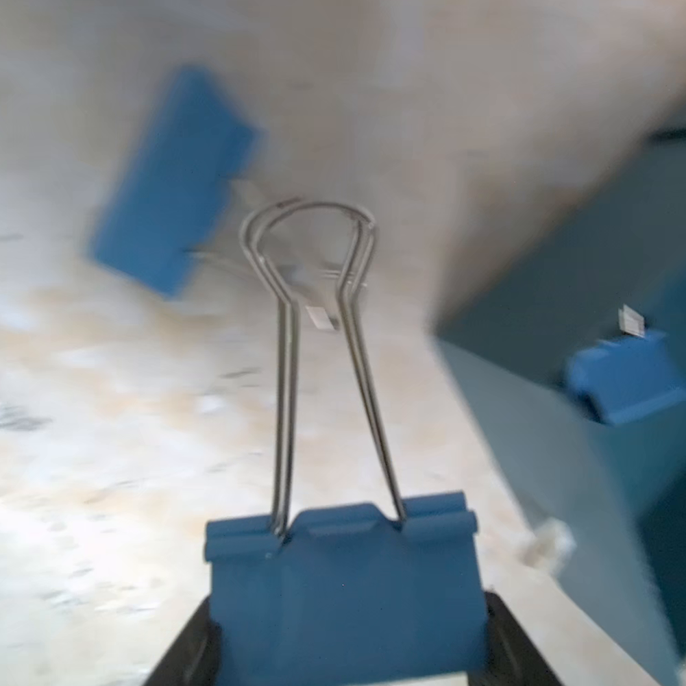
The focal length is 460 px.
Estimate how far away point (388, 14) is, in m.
0.141
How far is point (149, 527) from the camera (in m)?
0.149
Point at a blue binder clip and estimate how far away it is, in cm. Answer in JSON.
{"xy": [345, 595], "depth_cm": 8.2}
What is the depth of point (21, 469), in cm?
12.9
